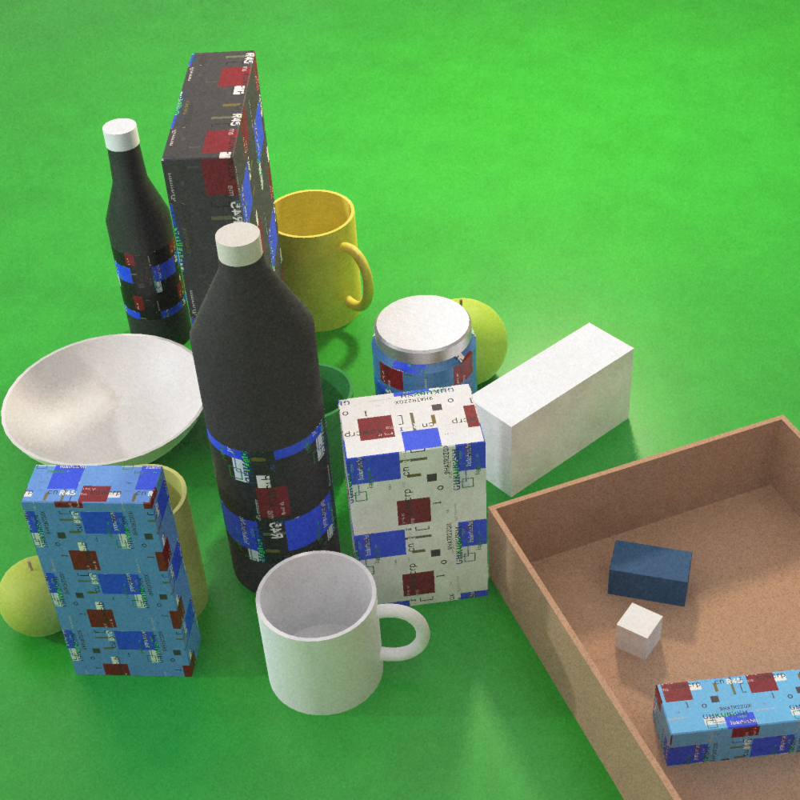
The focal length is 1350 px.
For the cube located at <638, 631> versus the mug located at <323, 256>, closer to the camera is the cube.
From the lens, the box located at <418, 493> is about 0.972 m away.
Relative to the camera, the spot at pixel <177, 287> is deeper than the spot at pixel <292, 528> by 0.272 m.
